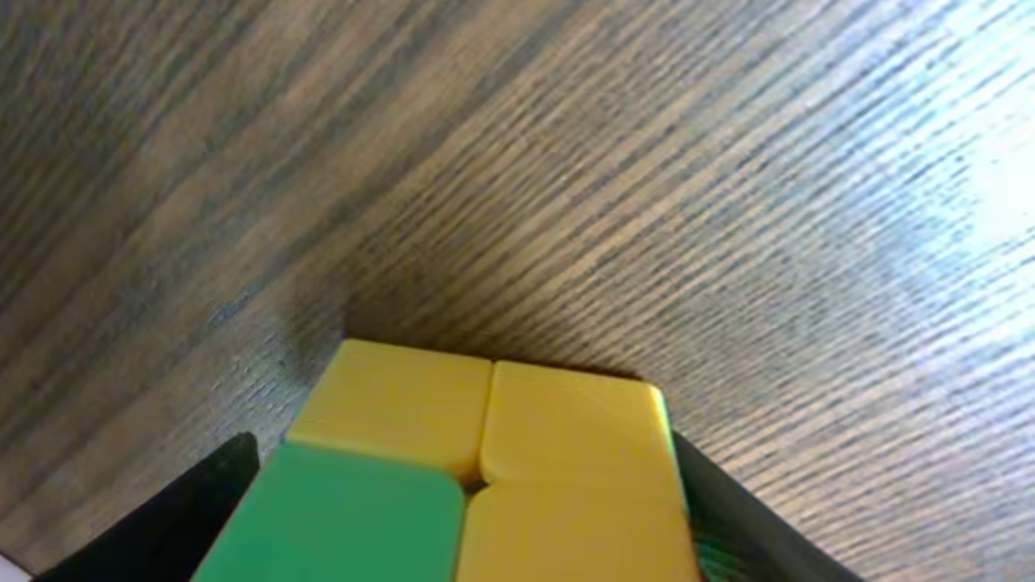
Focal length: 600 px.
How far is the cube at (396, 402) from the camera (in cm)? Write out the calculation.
Real size ≈ 2.3 cm
Edge pixels: (318, 384), (482, 422)
Size in pixels = √((482 − 318)² + (422 − 384)²) = 168 px
Distance = focal length × real size ÷ size in pixels = 600 × 2.3 ÷ 168 = 8.2 cm
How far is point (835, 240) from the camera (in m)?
0.079
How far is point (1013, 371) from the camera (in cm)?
8.1
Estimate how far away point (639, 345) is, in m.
0.090
